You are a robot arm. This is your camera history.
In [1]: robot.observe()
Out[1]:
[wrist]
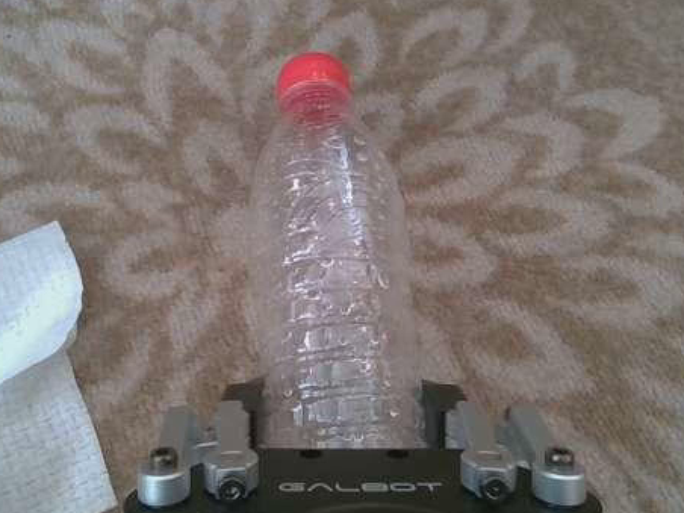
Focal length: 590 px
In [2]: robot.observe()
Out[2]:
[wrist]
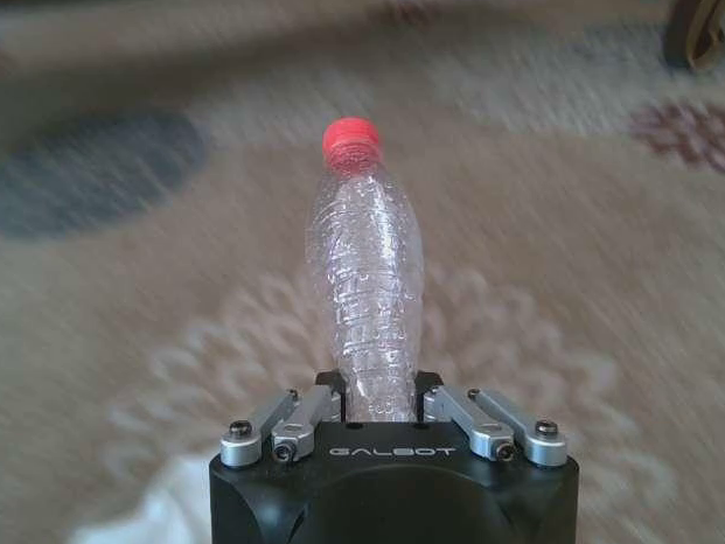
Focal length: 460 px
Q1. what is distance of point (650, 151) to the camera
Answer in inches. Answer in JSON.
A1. {"result_in": 25.4}

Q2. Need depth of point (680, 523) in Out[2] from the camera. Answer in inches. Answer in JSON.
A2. {"result_in": 12.3}

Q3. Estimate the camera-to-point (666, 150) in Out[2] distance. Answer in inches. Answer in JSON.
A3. {"result_in": 25.4}

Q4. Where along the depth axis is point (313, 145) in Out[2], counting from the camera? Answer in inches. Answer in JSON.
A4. {"result_in": 27.8}

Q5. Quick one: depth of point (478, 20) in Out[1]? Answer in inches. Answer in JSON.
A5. {"result_in": 13.3}

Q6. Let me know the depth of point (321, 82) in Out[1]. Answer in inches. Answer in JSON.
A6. {"result_in": 9.7}

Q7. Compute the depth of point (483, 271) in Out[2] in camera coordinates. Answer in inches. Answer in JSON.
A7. {"result_in": 19.5}

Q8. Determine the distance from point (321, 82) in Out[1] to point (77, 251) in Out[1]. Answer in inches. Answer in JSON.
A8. {"result_in": 4.9}

